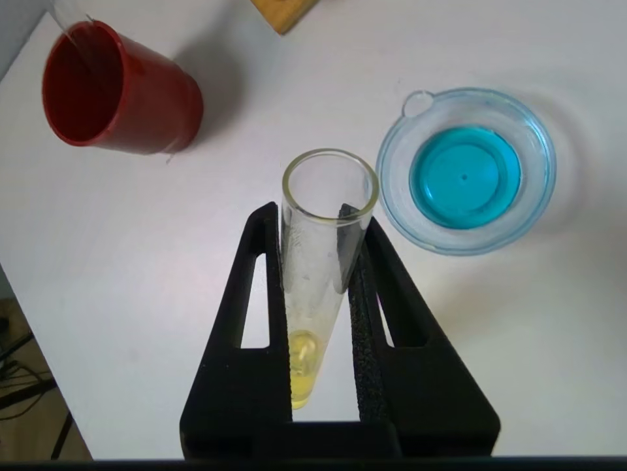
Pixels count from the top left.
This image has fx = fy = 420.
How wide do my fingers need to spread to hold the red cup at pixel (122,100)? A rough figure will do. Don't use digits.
three inches
